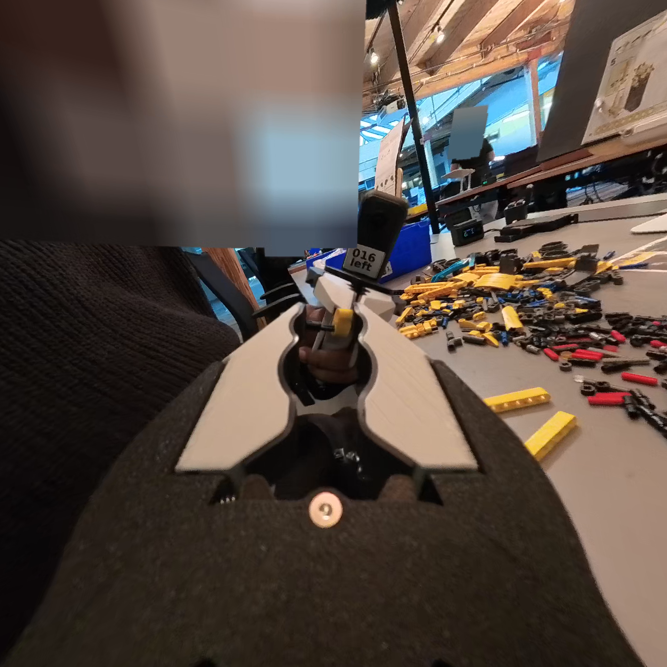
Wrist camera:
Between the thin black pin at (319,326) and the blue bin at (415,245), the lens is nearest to the thin black pin.
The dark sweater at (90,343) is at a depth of one hundred sixty-three millimetres.
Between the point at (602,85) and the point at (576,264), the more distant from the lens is the point at (602,85).
